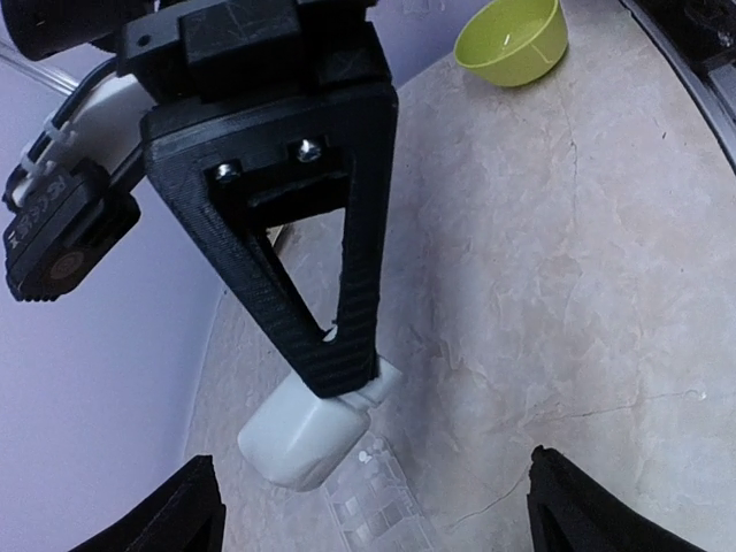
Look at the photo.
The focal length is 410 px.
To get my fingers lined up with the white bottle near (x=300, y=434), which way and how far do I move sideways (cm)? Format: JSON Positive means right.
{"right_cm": -2.0}
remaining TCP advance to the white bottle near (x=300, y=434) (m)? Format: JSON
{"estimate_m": 0.013}
